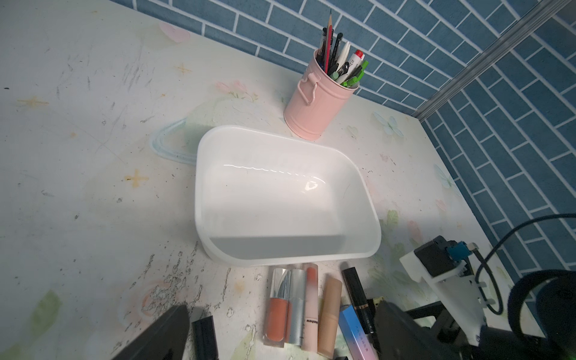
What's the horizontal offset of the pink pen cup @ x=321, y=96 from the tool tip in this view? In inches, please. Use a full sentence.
Seen from the wrist camera, the pink pen cup @ x=321, y=96 is offset from the fingertips by 2.6 inches to the right.
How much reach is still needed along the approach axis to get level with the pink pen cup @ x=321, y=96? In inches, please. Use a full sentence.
The gripper's remaining advance to be level with the pink pen cup @ x=321, y=96 is 12.0 inches.
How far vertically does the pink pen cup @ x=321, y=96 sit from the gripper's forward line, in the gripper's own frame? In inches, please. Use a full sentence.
In the end effector frame, the vertical misalignment between the approach axis and the pink pen cup @ x=321, y=96 is 2.7 inches up.
